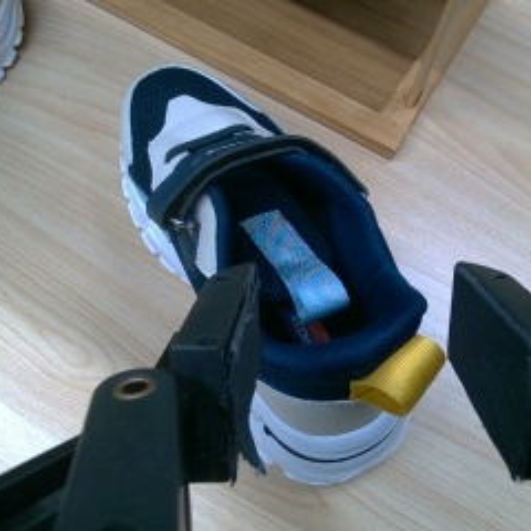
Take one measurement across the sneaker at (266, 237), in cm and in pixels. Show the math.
True span ≈ 21.5 cm
Edge pixels: (174, 66), (386, 457)
Apparent span = √((386 - 174)² + (457 - 66)²) = 445 px
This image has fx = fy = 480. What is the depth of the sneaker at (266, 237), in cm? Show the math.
Depth = focal length · true span / apparent span = 480 · 21.5 / 445 = 23.2 cm
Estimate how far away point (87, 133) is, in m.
0.28
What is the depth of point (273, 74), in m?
0.30
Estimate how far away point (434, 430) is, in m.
0.24
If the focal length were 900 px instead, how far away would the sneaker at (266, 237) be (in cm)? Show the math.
Depth = focal length · true span / apparent span = 900 · 21.5 / 445 = 43.5 cm
